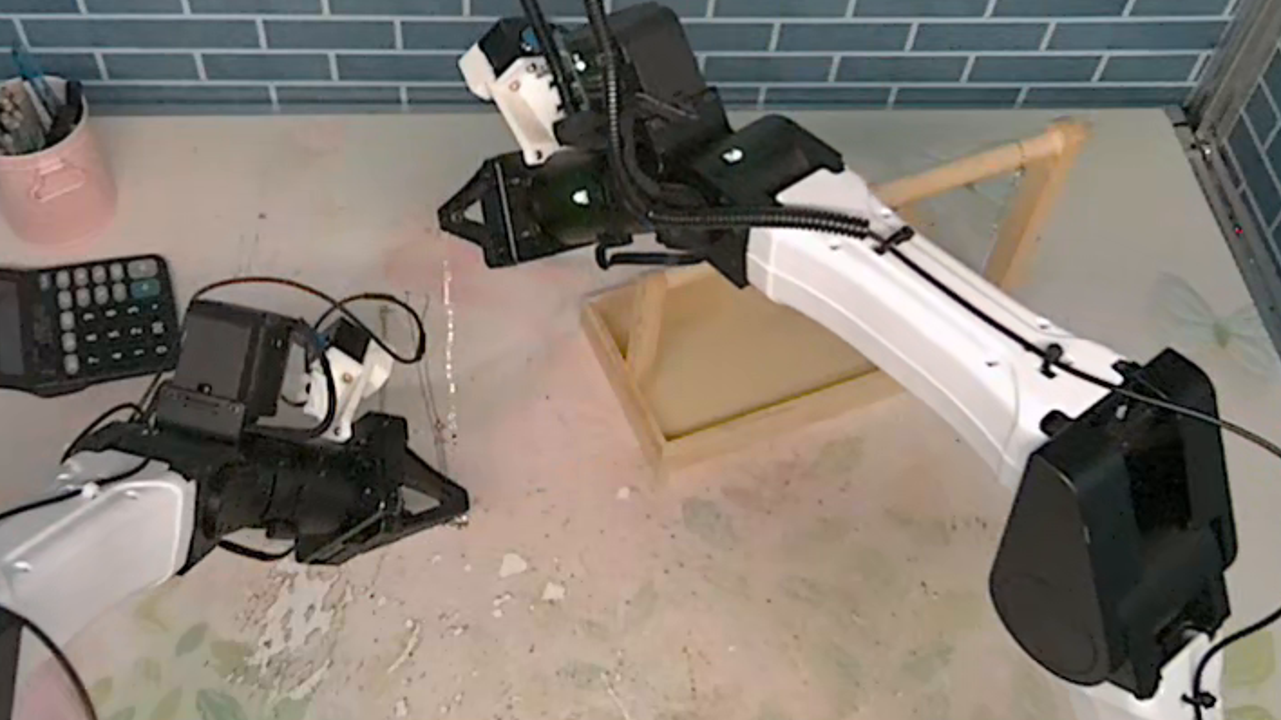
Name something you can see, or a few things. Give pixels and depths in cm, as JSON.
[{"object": "black desk calculator", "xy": [49, 326], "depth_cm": 105.1}, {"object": "pink pen holder cup", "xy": [60, 192], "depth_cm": 107.1}, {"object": "pens in pink cup", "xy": [35, 109], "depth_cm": 108.8}]
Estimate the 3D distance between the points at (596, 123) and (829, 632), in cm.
42.1
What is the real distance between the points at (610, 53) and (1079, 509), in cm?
32.2
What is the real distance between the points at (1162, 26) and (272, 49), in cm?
80.6
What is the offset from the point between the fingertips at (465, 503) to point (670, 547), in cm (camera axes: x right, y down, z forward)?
14.4, 4.9, 8.7
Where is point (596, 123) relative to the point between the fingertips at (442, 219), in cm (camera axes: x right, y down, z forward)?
9.5, -5.2, -14.6
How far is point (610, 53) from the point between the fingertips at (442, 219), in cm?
22.3
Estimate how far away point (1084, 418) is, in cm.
55.2
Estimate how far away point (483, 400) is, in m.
1.042
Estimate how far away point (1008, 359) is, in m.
0.576
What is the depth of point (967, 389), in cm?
58.4
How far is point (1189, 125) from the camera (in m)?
1.266
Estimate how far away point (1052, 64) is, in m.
1.232
